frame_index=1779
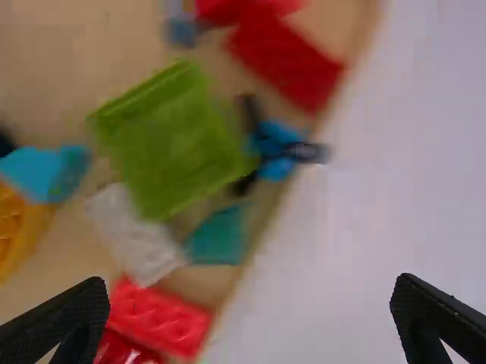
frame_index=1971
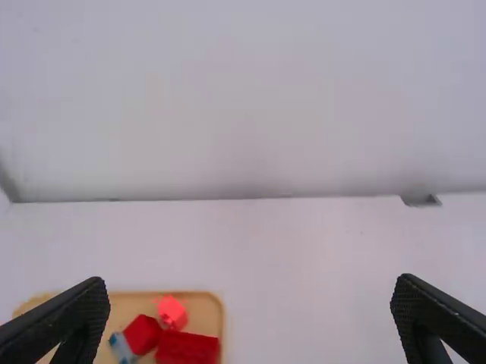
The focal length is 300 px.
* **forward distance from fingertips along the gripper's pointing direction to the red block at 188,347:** 14 cm
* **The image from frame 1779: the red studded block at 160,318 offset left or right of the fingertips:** 6 cm to the left
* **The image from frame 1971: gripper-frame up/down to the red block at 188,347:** 23 cm down
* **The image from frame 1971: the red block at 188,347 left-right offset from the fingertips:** 7 cm to the left
